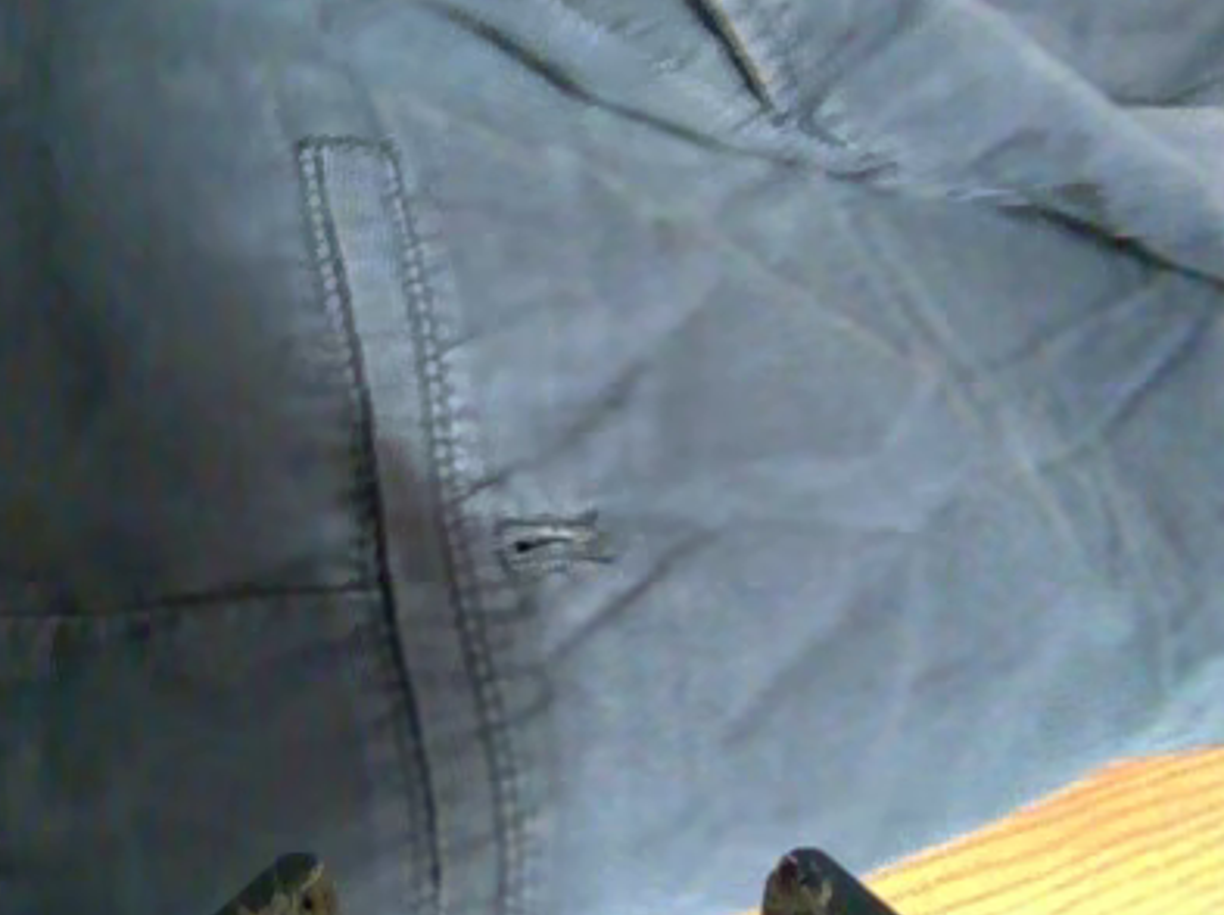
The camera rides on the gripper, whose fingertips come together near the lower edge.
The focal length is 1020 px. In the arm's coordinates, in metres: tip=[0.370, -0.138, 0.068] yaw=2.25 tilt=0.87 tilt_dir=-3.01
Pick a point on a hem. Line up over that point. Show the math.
Hem: at (456, 760)
Going straight down, the gripper lands at: (384, 878)
Error right in the picture ≈ 0.008 m
Error up in the picture ≈ 0.014 m
Picture right, in the arm's axes = (cos(yaw), sin(yaw)) = (cos(2.25), sin(2.25)) = (-0.628, 0.778)
Picture up, in the arm's axes = (-sin(yaw), cos(yaw)) = (-0.778, -0.628)
Move = error right × picture right + error up × picture up = 0.008 × (-0.628, 0.778) + 0.014 × (-0.778, -0.628) = (-0.016, -0.003) m
New position = tip + move = (0.370, -0.138) + (-0.016, -0.003) = (0.354, -0.141) m
Length of the move = √((-0.016)² + (-0.003)²) = 0.016 m
Lined up before the move (within 0.02 m)? 0.016 < 0.02, so yes
